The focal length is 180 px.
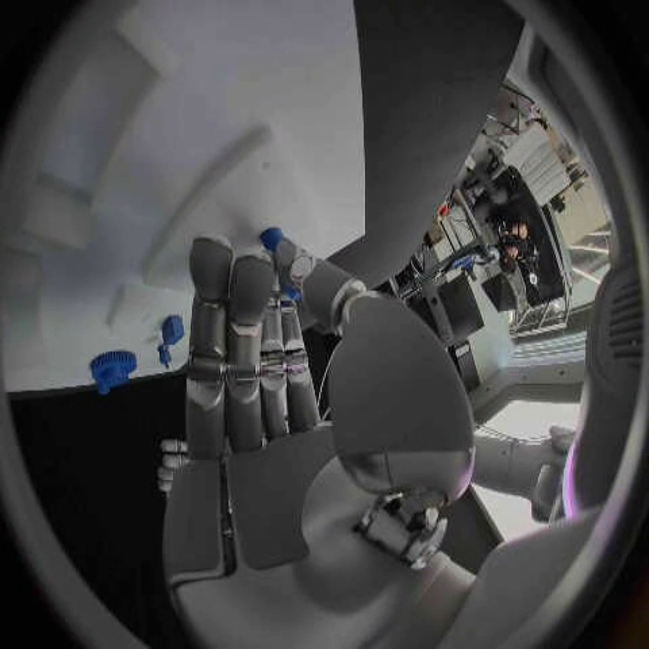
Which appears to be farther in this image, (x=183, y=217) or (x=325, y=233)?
(x=325, y=233)

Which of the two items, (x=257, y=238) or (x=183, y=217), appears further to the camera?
(x=257, y=238)

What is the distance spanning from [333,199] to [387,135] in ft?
0.190

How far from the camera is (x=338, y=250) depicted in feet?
0.728

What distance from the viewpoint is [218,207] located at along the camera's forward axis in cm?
8.6

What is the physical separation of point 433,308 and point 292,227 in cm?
104.1

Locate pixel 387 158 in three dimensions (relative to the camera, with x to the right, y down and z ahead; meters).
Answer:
(0.054, -0.106, 0.117)

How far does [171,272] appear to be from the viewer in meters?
0.103

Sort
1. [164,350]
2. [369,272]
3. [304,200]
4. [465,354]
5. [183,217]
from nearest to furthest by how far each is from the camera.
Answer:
[183,217] → [304,200] → [164,350] → [369,272] → [465,354]

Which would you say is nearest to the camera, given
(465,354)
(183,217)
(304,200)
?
(183,217)

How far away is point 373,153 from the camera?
0.109 meters

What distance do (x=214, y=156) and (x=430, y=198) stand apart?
0.252 metres

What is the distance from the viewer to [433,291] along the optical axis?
0.934m

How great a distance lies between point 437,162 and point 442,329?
0.964m

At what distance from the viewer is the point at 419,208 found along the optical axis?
0.213 m

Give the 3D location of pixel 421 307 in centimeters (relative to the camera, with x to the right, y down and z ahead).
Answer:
(62.7, -7.9, 101.9)

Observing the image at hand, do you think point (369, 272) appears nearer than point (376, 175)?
No

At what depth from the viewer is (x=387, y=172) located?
0.434 ft

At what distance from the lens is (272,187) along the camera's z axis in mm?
96

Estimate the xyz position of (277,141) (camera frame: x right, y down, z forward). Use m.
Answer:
(-0.021, -0.074, 0.073)

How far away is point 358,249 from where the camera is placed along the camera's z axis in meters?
0.254

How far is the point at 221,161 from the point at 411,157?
0.151 metres

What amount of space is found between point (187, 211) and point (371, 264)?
1.039ft
